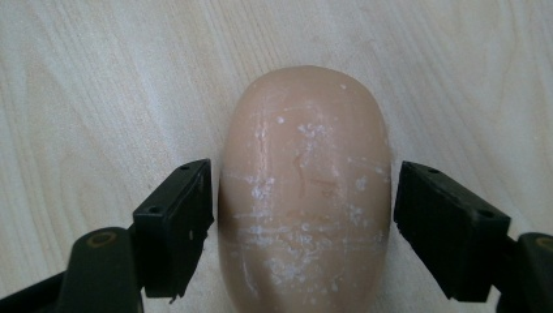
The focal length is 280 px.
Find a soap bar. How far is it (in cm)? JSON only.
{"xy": [304, 188], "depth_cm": 8.6}
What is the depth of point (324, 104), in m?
0.087
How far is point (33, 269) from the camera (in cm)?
11.0
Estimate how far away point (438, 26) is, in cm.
11.6
